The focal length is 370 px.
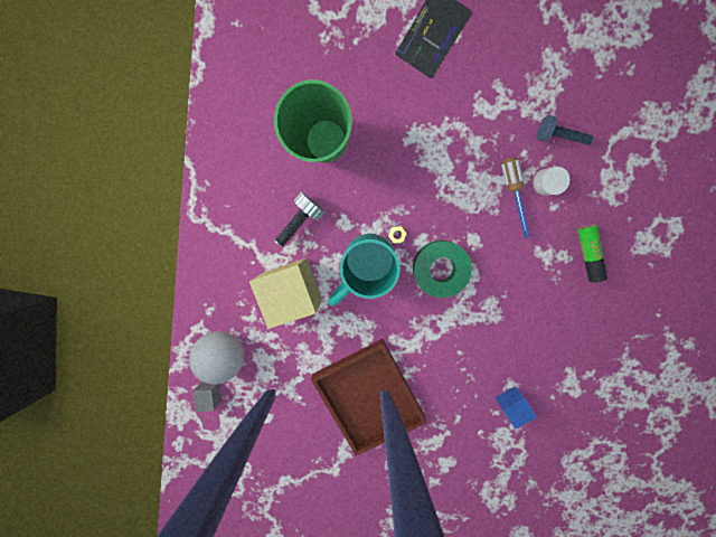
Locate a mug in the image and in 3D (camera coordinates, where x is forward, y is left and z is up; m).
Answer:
(367, 269), at (0.488, -0.012, -0.001)

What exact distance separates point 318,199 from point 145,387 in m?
1.38

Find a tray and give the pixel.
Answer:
(360, 395)

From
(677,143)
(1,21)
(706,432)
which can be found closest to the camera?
(677,143)

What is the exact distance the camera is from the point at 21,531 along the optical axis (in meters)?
1.60

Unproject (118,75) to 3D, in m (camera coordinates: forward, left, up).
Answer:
(1.273, 0.818, 0.658)

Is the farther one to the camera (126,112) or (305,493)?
(126,112)

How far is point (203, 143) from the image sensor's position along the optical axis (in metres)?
0.47

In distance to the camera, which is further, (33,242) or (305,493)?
(33,242)

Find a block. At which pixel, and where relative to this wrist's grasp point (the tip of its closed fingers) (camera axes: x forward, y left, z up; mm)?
[286,293], offset (309, 73, 14)

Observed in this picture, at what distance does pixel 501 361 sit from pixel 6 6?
185.4 centimetres

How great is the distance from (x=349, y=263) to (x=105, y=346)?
1.39 metres

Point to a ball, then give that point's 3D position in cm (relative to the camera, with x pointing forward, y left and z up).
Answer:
(216, 357), at (45.3, 17.2, -10.8)

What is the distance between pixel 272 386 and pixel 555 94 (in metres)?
0.52

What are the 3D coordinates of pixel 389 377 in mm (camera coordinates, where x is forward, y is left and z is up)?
(513, -44, -150)

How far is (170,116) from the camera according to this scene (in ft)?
4.23

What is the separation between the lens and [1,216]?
137.1 cm

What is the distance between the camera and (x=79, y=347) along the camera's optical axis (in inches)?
57.02

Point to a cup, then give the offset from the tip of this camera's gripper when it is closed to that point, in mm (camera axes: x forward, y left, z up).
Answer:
[313, 121], offset (319, 43, 220)

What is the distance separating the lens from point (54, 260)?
139.2cm

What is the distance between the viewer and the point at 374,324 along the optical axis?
50.4 centimetres

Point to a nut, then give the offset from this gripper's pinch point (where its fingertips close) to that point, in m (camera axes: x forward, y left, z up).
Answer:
(398,239), offset (0.344, -0.062, 0.080)

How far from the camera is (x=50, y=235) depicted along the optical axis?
1.38 metres
